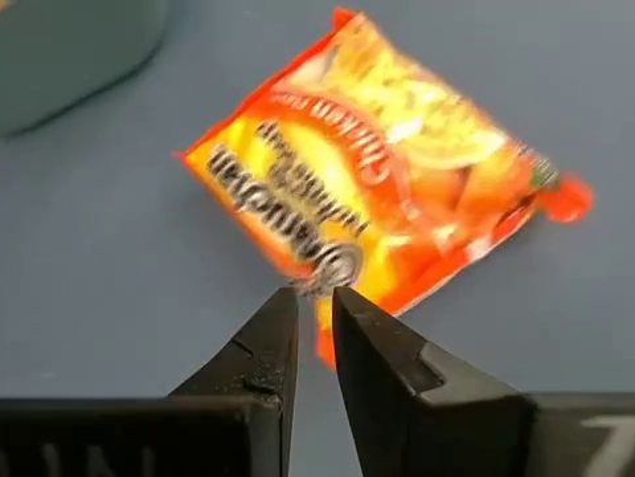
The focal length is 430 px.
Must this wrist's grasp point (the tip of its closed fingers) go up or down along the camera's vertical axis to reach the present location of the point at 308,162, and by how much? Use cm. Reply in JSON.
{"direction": "up", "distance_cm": 4.8}

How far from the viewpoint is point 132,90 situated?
25.8cm

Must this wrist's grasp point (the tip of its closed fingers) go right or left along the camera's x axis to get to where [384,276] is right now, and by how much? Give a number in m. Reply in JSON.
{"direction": "right", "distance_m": 0.023}

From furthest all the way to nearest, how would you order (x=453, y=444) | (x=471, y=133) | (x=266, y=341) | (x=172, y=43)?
(x=172, y=43), (x=471, y=133), (x=266, y=341), (x=453, y=444)

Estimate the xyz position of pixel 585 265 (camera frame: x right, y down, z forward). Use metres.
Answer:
(0.102, 0.010, 0.173)

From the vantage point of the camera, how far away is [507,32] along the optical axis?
0.700 feet

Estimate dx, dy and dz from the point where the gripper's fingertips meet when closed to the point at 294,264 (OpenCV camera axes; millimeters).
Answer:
(-11, -7, 63)

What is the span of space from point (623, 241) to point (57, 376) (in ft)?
0.847

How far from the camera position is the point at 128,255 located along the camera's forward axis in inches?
8.65

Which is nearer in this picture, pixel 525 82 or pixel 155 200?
pixel 525 82

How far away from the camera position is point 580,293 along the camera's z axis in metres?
0.170

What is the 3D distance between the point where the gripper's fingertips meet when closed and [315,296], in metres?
0.065

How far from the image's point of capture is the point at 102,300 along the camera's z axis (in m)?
0.214

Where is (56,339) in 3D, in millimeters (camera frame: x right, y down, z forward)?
(-136, 53, 212)

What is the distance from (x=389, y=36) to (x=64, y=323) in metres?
0.228

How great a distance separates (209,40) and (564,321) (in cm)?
23.6

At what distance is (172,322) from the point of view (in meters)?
0.202

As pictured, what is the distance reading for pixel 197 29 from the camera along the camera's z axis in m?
0.262

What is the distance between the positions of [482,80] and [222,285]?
156mm

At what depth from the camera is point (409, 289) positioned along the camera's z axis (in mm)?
159

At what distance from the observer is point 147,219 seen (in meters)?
0.224

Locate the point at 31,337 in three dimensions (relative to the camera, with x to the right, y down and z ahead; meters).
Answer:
(-0.153, 0.053, 0.217)

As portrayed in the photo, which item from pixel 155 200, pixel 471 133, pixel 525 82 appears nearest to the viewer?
pixel 471 133

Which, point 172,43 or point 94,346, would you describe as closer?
point 94,346

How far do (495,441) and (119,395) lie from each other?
196mm

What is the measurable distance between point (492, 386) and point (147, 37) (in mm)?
269
